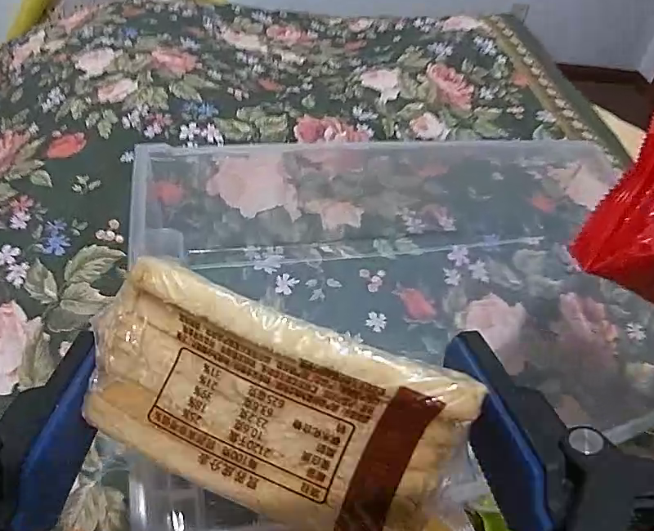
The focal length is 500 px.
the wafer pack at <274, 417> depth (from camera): 8 cm
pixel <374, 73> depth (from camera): 43 cm
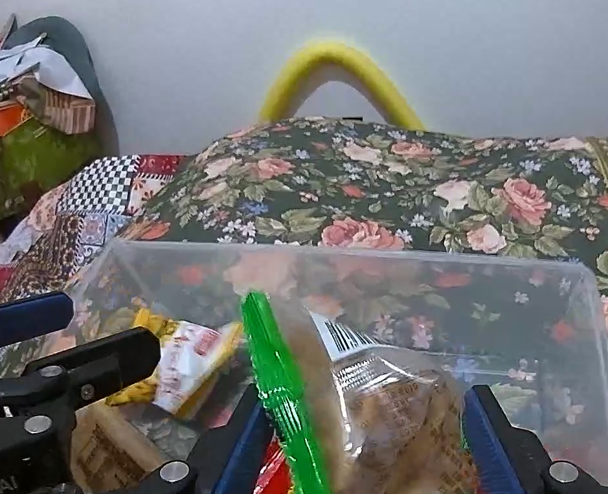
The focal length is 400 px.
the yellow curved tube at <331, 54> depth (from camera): 110 cm
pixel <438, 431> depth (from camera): 11 cm
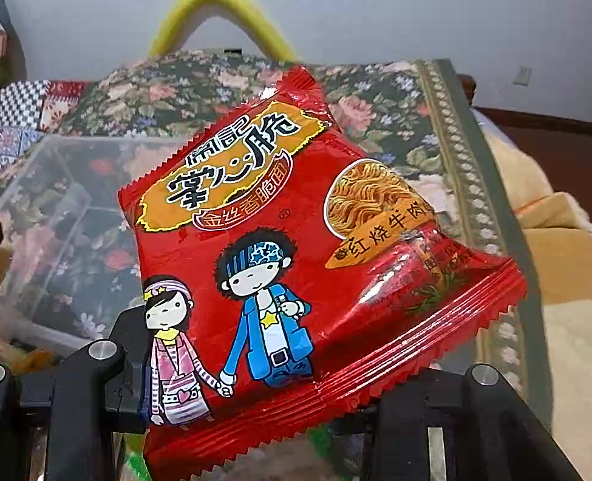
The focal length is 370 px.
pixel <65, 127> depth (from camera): 41 cm
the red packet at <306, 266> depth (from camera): 9 cm
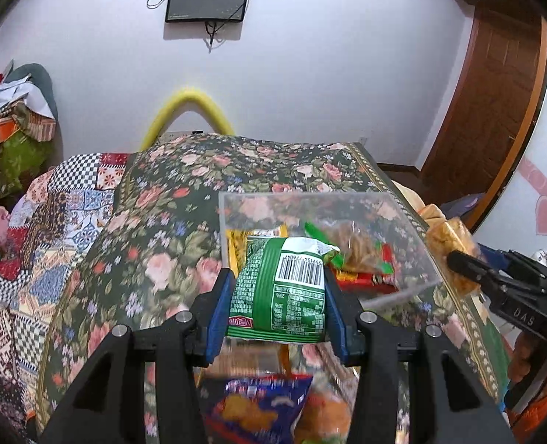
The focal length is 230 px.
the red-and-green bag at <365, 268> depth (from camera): 24 cm
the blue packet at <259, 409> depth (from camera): 13 cm
